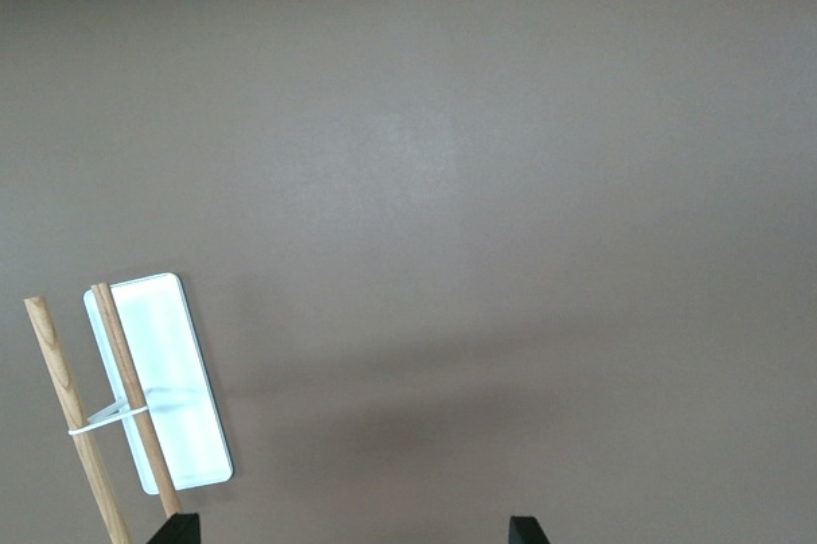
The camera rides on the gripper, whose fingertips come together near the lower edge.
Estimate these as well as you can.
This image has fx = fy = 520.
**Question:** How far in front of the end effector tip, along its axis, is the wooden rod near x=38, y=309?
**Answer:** Around 27.2cm.

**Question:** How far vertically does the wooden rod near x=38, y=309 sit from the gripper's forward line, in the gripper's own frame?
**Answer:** Up by 5.5cm.

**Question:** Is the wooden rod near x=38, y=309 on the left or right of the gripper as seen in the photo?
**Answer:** Left.

